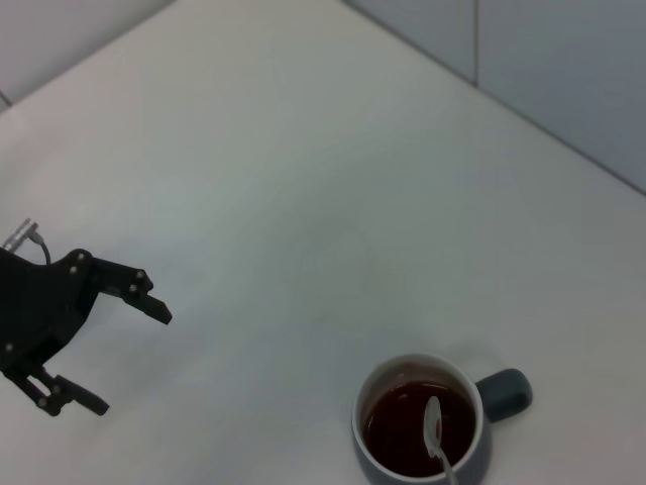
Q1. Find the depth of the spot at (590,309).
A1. 473 millimeters.

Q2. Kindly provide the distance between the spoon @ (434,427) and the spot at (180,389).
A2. 220 millimeters.

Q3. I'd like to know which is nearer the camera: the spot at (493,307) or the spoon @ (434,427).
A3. The spoon @ (434,427).

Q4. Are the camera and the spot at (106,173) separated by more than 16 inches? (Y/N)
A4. Y.

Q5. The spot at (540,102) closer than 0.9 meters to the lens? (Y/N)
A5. Y.

